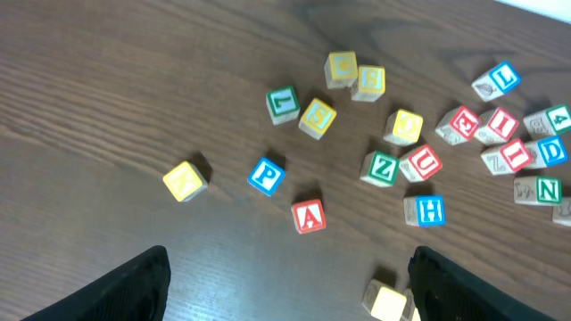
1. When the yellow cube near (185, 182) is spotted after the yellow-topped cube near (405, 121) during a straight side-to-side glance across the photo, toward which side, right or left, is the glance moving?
left
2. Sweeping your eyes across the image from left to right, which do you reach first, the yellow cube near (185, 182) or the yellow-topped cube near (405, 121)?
the yellow cube
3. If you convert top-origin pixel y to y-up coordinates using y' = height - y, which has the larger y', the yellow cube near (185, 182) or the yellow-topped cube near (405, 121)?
the yellow-topped cube
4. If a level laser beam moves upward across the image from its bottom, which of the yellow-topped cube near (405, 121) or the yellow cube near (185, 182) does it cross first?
the yellow cube
